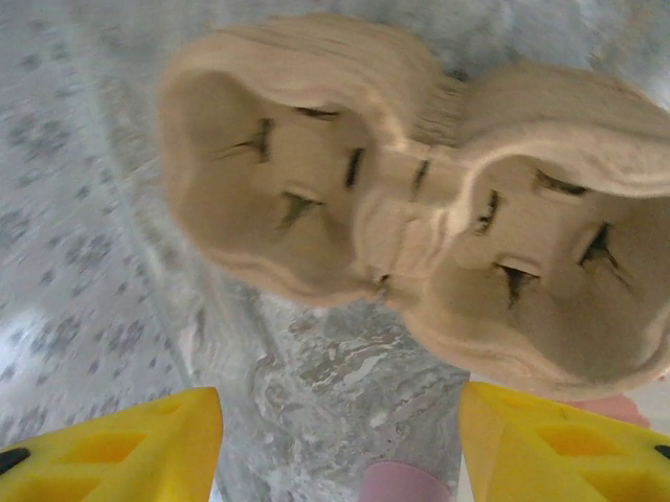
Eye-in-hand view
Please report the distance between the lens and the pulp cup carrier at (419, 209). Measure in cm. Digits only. 14.4
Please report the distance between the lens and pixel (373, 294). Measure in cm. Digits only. 17.0
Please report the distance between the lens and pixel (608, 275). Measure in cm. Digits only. 16.3
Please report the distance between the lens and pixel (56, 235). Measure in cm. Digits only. 37.7
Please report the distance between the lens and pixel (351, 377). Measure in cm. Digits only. 41.9
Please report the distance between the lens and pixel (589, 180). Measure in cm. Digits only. 12.5
